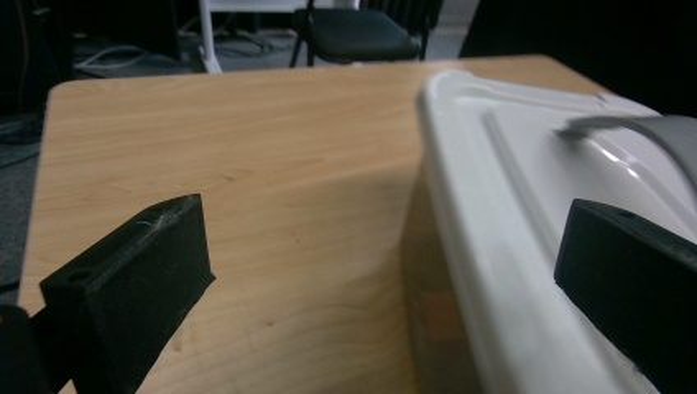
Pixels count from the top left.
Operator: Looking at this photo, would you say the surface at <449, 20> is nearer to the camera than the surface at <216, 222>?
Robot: no
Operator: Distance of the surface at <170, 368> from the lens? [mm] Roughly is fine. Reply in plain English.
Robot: Roughly 200 mm from the viewpoint.
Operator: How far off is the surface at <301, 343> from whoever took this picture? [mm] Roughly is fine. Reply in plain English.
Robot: Roughly 222 mm from the viewpoint.
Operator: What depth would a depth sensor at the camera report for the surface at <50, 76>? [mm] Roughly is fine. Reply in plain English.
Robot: About 1173 mm from the camera.
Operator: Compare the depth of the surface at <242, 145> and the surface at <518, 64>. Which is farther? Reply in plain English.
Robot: The farther one is the surface at <518, 64>.
